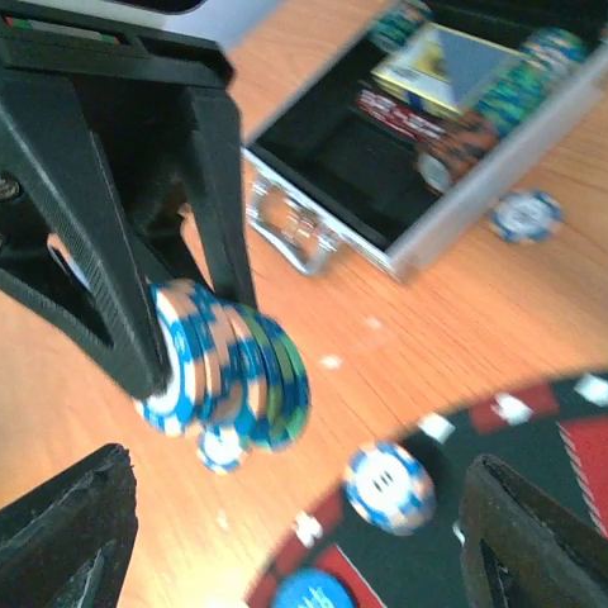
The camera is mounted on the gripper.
If the robot visits the chip @ (526, 215) first and then the handle, which way does it travel between them, right or left? Answer: left
Turning the camera which way, left or right, would fail to move the chip @ (526, 215) toward the centre of the frame? Answer: left
